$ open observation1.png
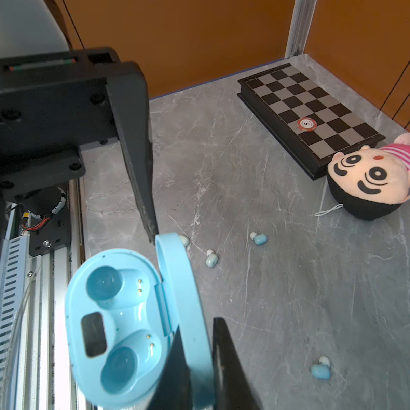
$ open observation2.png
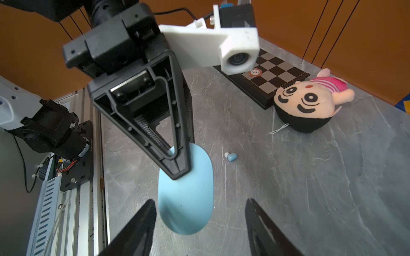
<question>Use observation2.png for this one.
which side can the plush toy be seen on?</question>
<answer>Right.</answer>
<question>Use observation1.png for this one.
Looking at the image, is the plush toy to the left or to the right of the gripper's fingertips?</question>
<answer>Right.</answer>
